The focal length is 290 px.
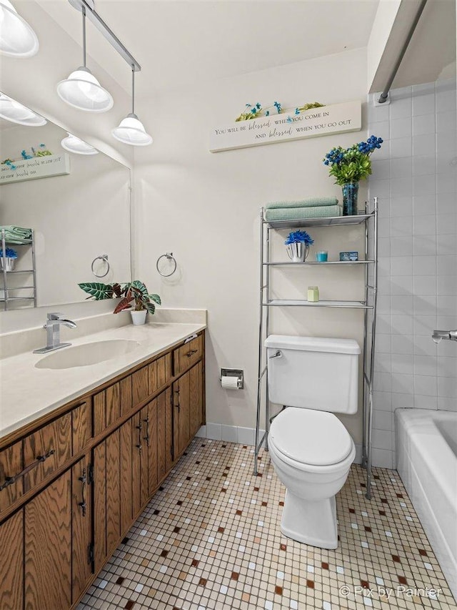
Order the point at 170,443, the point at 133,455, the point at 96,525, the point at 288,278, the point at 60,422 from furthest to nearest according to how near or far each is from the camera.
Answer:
1. the point at 288,278
2. the point at 170,443
3. the point at 133,455
4. the point at 96,525
5. the point at 60,422

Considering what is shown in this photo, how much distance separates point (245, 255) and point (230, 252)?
0.37ft

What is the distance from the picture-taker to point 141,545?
4.38 feet

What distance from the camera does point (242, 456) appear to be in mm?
2004

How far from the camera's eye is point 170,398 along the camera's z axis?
5.41 feet

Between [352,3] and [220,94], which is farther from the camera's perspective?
[220,94]

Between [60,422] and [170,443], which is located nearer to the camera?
[60,422]

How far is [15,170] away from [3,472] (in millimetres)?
1357

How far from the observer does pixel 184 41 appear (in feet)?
5.74

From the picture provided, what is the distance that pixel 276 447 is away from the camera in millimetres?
1355

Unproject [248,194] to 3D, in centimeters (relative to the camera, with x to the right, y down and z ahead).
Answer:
(14, -76, 202)

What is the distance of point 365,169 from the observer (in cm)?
162

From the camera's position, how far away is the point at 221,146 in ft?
6.66

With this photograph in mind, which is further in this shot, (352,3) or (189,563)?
(352,3)

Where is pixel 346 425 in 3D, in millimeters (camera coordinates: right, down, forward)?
(775, 787, 1916)

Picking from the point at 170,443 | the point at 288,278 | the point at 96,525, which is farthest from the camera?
the point at 288,278

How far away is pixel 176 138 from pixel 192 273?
101 cm

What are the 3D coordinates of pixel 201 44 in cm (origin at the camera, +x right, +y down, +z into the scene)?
(-16, -158, 178)

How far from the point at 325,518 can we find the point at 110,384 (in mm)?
1155

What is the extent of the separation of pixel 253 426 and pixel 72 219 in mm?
1838

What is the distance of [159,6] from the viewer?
5.04ft

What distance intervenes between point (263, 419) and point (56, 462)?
1474mm

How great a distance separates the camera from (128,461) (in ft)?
4.16
